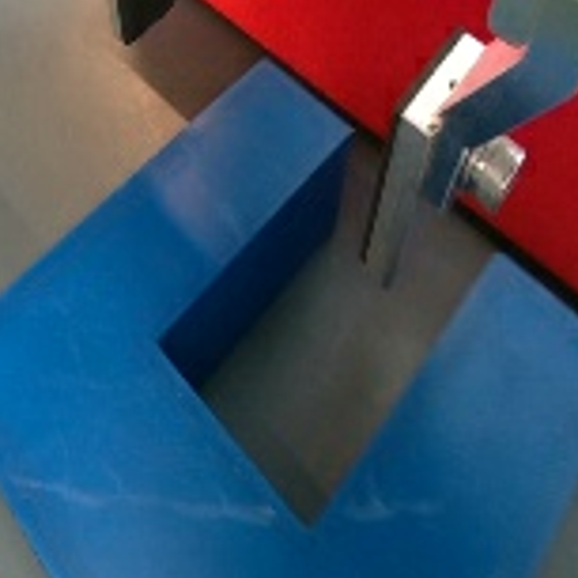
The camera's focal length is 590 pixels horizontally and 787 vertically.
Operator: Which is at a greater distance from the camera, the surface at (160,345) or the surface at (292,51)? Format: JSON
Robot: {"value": "surface at (292,51)"}
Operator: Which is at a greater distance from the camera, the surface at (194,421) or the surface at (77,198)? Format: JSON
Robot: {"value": "surface at (77,198)"}
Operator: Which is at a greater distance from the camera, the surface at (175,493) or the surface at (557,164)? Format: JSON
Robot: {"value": "surface at (557,164)"}
